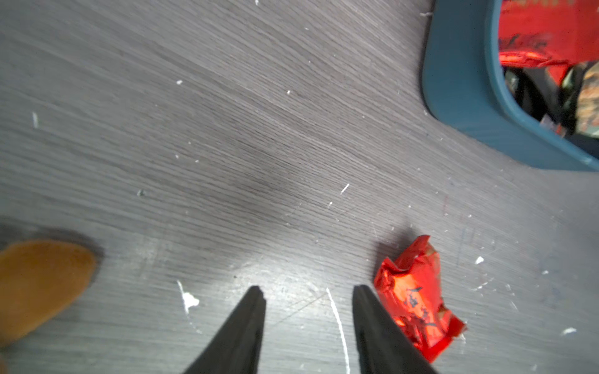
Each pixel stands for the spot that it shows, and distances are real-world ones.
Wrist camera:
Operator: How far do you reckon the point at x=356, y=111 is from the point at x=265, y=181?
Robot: approx. 9.0 centimetres
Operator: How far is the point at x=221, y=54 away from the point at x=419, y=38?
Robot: approx. 17.4 centimetres
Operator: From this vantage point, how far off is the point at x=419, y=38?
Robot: approx. 19.0 centimetres
